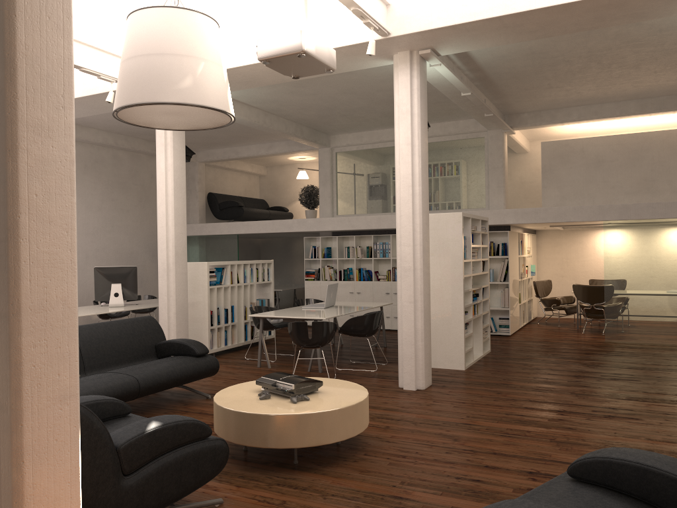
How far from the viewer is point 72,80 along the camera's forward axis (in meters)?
3.27

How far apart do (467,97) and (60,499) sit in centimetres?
1006

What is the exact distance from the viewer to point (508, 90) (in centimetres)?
1206

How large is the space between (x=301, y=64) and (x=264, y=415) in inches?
138

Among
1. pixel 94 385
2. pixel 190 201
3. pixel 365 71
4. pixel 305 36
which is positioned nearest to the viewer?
pixel 305 36

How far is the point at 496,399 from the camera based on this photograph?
8011mm

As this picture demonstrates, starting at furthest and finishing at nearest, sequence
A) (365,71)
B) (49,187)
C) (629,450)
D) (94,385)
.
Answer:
(365,71) → (94,385) → (629,450) → (49,187)

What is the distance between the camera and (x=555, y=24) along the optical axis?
770 centimetres

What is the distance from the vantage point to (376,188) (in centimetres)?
1601

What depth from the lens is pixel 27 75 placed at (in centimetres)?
303

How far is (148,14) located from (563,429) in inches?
256

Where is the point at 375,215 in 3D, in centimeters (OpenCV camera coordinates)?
(93, -96, 1487)

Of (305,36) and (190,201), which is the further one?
(190,201)

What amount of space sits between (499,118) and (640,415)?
24.8 feet

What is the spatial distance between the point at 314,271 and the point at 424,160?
794cm

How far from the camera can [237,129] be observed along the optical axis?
606 inches

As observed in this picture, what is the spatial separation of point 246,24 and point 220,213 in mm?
9220

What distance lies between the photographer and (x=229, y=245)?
687 inches

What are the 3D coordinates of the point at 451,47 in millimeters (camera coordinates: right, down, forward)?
(1636, -2999, 8512)

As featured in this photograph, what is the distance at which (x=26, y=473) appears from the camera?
2992 mm

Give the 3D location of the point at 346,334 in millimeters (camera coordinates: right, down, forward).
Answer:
(133, 1409, 10286)

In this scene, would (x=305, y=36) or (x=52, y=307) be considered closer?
(x=52, y=307)

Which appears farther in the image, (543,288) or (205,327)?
(543,288)
